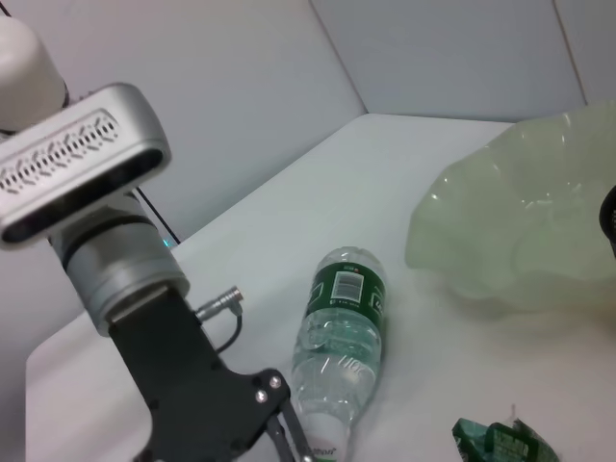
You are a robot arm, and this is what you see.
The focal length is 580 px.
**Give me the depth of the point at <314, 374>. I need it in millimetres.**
376 mm

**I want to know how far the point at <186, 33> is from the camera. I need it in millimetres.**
797 mm

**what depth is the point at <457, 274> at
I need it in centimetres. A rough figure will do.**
41 cm

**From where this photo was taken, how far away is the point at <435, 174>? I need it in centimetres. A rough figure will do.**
63 cm

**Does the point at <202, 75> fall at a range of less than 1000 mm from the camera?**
Yes

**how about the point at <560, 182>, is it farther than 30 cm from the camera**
Yes

